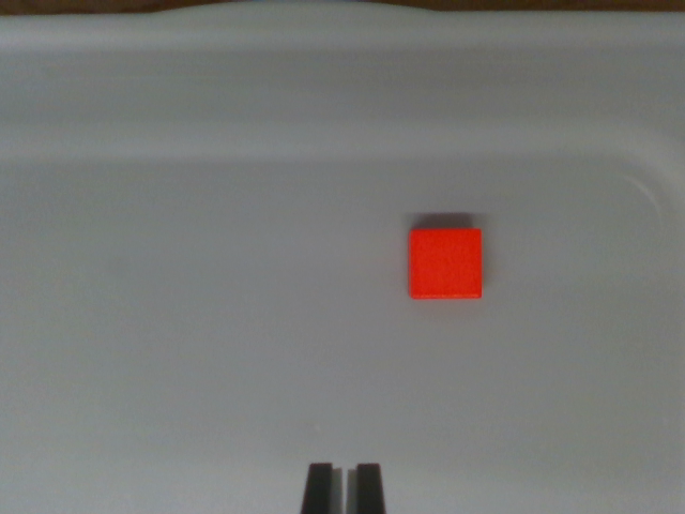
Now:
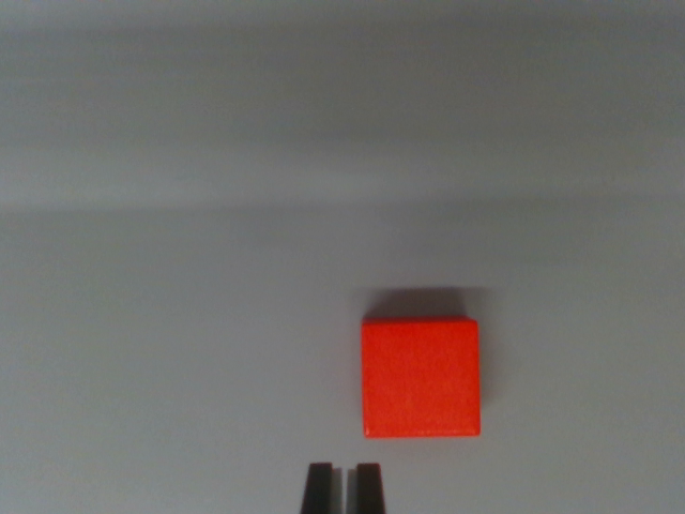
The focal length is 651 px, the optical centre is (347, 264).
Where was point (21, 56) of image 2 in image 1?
[202, 67]
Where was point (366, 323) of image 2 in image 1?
[412, 231]
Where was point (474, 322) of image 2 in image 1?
[479, 230]
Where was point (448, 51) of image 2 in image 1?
[464, 67]
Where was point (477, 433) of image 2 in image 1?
[480, 296]
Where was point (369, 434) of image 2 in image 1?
[415, 295]
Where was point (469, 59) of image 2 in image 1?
[476, 71]
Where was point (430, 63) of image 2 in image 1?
[452, 74]
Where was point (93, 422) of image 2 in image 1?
[243, 292]
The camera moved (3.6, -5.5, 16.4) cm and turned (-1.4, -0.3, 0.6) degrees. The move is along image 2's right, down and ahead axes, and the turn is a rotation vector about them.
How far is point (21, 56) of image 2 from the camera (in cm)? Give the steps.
Match in image 1: (202, 67)
Lens distortion: small
Without the rotation = (202, 67) rotated by (1.4, 0.3, -0.6) degrees = (202, 51)
Parallax in x = 202 - 21 = 181 px
Pixels from centre = 202 - 347 = -145 px
Depth = (focal length * move right - pixels from centre * move ahead) / parallax = (651 * 3.6 - (-145) * 16.4) / 181 = (2343.6 - (-2378)) / 181 = 4721.6 / 181 = 26.1 cm
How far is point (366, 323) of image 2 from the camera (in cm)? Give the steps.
Match in image 1: (412, 231)
Lens distortion: small
Without the rotation = (412, 231) rotated by (1.4, 0.3, -0.6) degrees = (415, 214)
Parallax in y = 214 - 323 = -109 px
Pixels from centre = 214 - 264 = -50 px
Depth = (focal length * move down - pixels from centre * move ahead) / parallax = (651 * (-5.5) - (-50) * 16.4) / (-109) = (-3580.5 - (-820)) / (-109) = -2760.5 / (-109) = 25.3 cm
